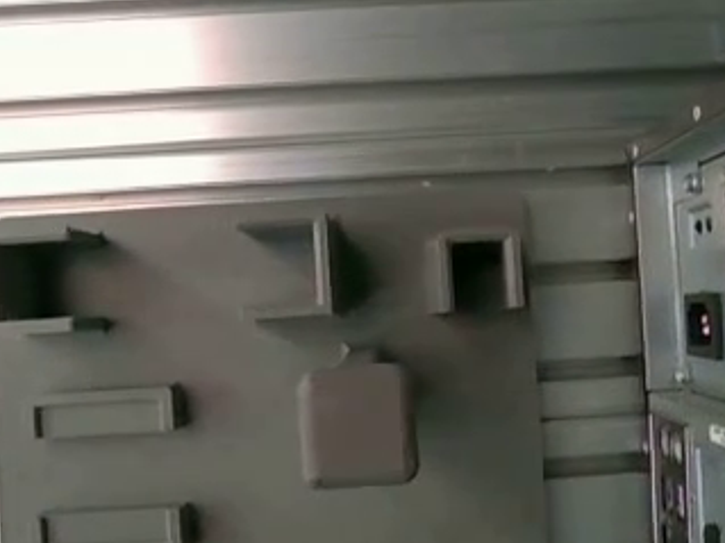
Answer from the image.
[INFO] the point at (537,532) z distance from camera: 14.2 inches
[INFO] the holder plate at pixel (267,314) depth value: 13.0 inches
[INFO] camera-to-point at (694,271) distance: 13.3 inches
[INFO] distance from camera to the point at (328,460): 8.8 inches
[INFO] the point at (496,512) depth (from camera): 14.2 inches
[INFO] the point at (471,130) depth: 14.7 inches
